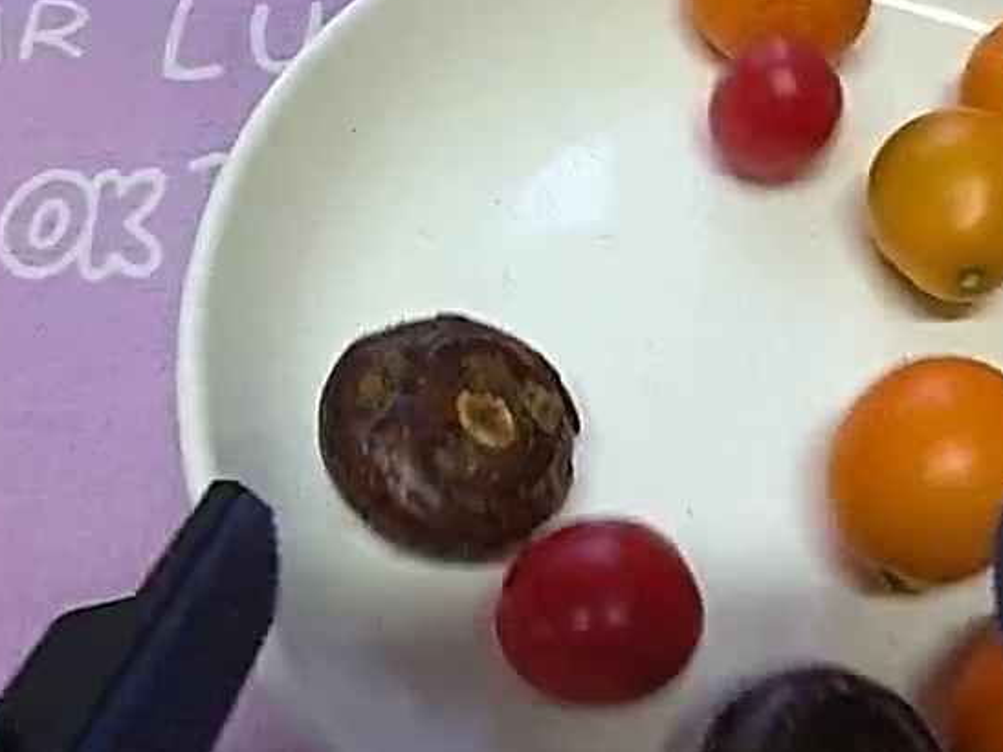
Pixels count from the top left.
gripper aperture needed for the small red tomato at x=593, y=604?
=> 3.0 cm.
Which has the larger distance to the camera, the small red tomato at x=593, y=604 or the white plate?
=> The white plate.
